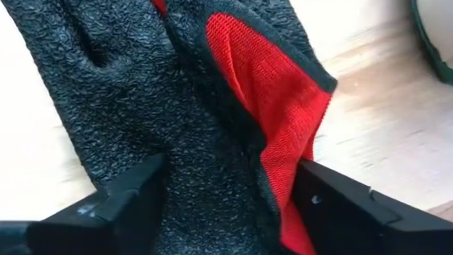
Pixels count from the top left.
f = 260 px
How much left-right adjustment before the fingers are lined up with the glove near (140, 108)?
left: 3.4 cm
